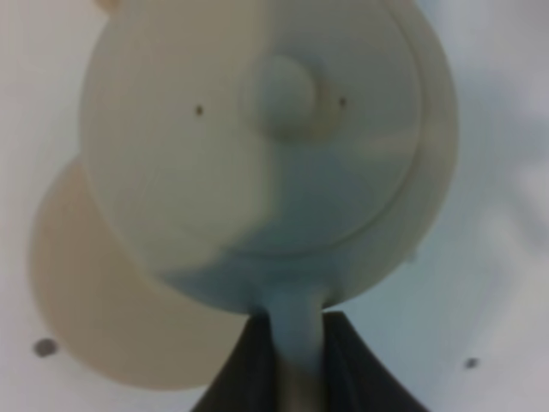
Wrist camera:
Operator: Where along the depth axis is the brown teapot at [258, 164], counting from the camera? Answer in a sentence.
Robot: From the viewpoint of this photo, the brown teapot at [258, 164] is 0.132 metres away.
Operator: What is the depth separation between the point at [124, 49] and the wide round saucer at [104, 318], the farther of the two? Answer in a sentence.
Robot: The additional distance from the camera to the wide round saucer at [104, 318], beyond the point at [124, 49], is 0.072 metres.
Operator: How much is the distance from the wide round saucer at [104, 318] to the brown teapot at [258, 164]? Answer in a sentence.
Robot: The brown teapot at [258, 164] lies at a distance from the wide round saucer at [104, 318] of about 0.111 metres.
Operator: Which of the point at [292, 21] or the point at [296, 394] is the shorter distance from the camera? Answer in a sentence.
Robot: Of the point at [296, 394] and the point at [292, 21], the one nearer the lens is the point at [296, 394].
